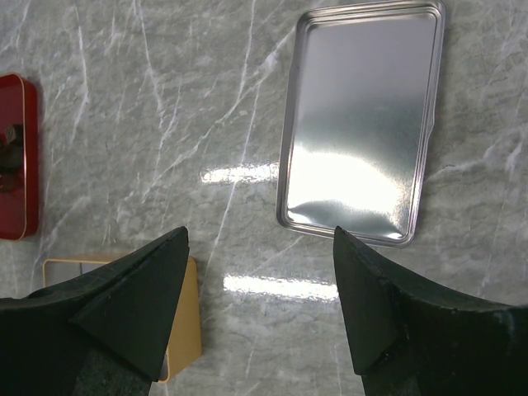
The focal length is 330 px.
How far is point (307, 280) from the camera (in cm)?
29.9
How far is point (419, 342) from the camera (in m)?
0.061
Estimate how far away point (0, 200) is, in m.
0.504
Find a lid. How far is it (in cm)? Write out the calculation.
Pixel: (363, 124)
Endpoints: (286, 109), (433, 125)
Size in the image = √((433 - 286)² + (125 - 109)²) = 148 px
Physical size ≈ 12.5 cm
Depth = focal length · physical size / size in the image = 330 · 12.5 / 148 = 27.9 cm
